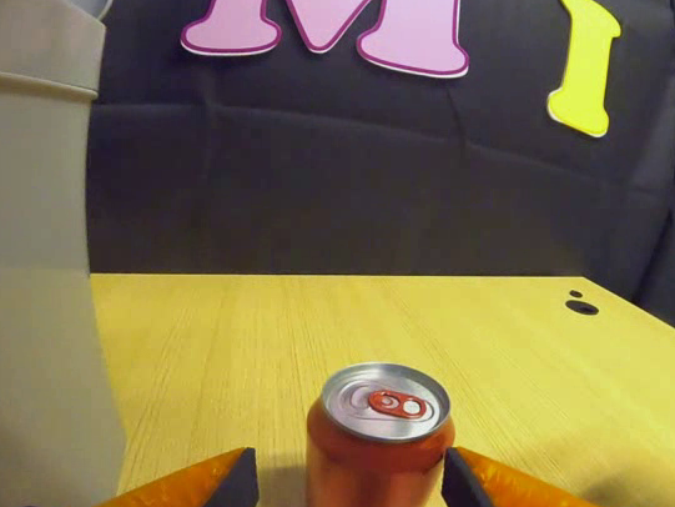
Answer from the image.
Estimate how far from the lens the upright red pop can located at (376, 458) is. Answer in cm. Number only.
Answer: 13.1
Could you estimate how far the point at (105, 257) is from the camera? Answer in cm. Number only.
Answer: 49.7
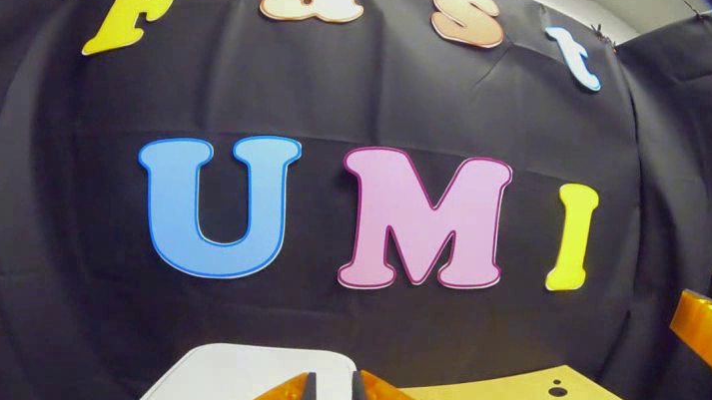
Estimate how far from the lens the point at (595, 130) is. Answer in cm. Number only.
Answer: 66.3
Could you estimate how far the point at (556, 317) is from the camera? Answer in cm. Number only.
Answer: 66.6
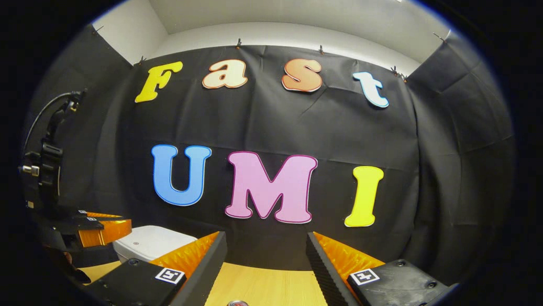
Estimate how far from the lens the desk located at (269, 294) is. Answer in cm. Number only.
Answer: 42.1
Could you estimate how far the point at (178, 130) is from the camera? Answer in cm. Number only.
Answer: 69.2
